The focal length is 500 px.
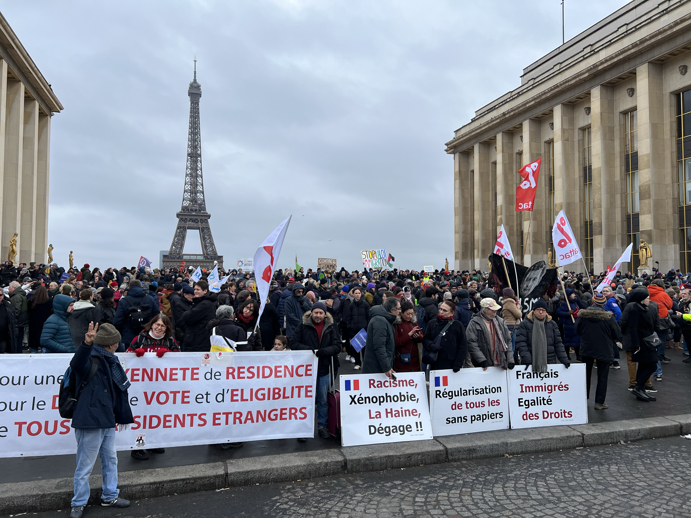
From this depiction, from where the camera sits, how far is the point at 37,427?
5.28 meters

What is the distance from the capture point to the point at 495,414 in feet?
21.5

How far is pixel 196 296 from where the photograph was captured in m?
7.66

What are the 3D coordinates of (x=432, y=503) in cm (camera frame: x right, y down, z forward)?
(79, 222, 456)

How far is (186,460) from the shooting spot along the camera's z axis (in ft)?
18.0

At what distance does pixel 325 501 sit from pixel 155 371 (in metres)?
2.36

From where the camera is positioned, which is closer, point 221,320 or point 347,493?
point 347,493

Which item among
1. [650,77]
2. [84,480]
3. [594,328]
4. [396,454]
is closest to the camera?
[84,480]

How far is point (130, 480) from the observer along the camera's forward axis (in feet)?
15.9

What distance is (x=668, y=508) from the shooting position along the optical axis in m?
4.39

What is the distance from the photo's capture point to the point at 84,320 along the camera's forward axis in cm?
786

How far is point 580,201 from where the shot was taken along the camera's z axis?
39.7m

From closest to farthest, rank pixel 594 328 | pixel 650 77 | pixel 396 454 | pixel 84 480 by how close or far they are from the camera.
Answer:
pixel 84 480 < pixel 396 454 < pixel 594 328 < pixel 650 77

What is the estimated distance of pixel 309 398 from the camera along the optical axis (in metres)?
6.11

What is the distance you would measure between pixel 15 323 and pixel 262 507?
670 centimetres

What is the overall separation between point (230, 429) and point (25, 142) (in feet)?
137

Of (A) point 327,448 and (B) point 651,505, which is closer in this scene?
(B) point 651,505

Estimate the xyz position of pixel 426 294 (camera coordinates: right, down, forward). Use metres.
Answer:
(1.68, 0.73, 10.38)

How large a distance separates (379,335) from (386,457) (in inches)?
55.3

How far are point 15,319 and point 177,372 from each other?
5.02m

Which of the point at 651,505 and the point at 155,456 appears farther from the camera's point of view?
the point at 155,456

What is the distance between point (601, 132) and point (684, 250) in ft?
32.8

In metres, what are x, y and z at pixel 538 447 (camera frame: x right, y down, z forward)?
(2.34, 2.29, 6.12)
